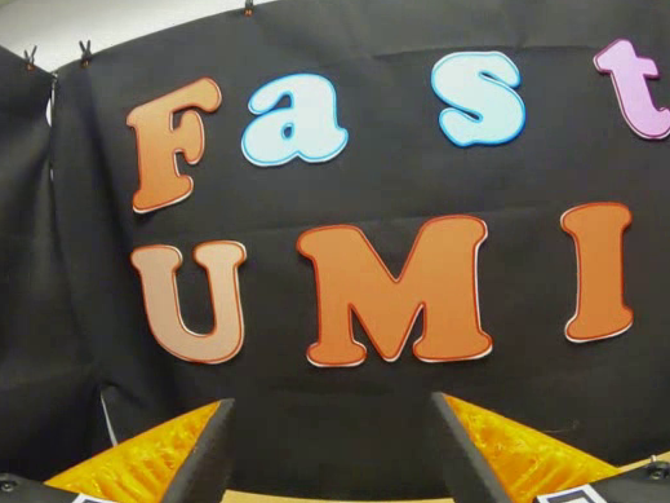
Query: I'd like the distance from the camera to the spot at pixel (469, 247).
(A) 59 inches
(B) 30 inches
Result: B
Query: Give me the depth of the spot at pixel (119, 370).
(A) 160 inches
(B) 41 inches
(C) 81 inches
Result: B
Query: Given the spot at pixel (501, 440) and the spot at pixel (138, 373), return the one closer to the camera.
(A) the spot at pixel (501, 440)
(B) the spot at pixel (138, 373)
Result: A
